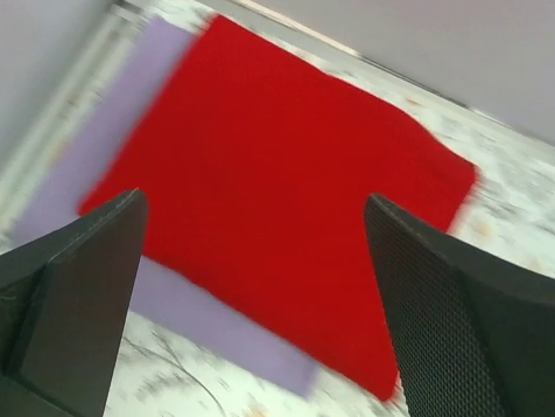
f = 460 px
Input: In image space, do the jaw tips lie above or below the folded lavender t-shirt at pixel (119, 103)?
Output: below
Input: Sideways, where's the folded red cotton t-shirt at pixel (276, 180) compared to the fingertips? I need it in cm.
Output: right: 1.7 centimeters
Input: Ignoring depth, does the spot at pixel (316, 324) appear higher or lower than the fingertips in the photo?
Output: lower
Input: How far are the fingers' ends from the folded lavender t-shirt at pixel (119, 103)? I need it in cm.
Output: about 24.8 centimeters
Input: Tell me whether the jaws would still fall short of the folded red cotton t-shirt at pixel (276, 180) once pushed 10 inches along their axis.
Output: no
